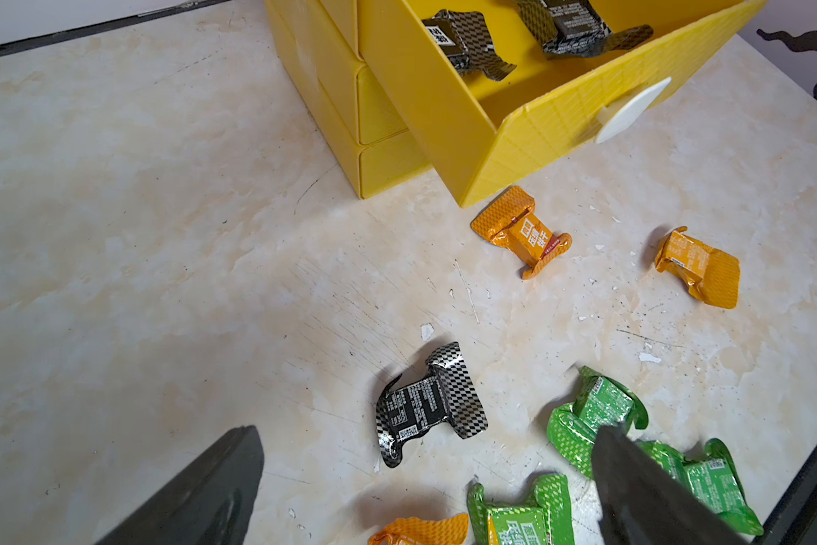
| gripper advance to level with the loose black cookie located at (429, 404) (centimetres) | 13 |
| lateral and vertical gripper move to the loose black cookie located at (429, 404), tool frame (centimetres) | right: 1, down: 13 |
